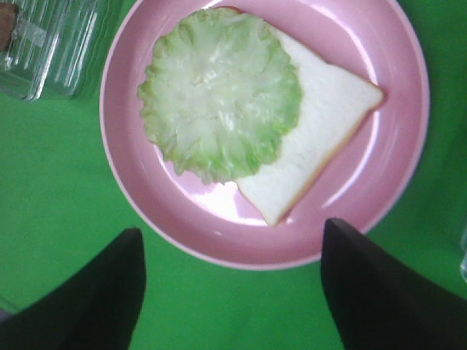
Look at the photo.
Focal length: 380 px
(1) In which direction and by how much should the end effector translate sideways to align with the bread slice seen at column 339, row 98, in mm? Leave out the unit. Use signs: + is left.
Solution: -70
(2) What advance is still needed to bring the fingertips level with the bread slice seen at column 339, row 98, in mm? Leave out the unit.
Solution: 125
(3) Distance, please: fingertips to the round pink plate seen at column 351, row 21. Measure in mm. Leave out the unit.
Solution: 181
